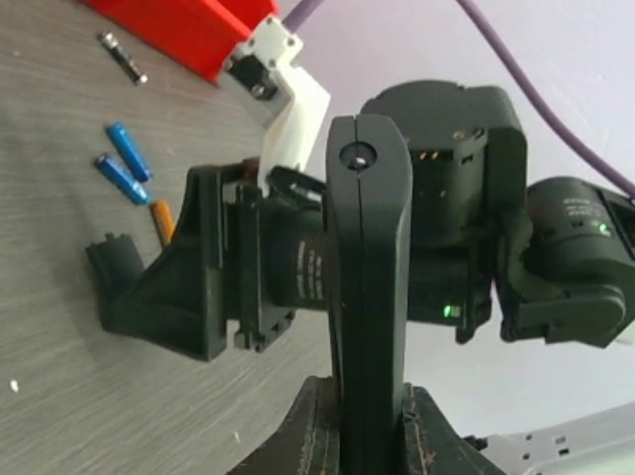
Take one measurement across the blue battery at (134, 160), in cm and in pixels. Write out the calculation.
True span ≈ 4.2 cm
Opposite edges: (113, 125), (147, 180)
Span in the image = sqrt((147 - 113)^2 + (180 - 125)^2) = 65 px
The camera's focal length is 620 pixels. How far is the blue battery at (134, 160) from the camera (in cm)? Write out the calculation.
Distance = focal length * true span / span in the image = 620 * 4.2 / 65 = 40.1 cm
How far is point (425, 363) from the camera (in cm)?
83.0
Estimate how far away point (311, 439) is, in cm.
10.2
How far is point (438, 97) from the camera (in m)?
0.262
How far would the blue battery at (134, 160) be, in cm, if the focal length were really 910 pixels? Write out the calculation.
Distance = focal length * true span / span in the image = 910 * 4.2 / 65 = 58.8 cm
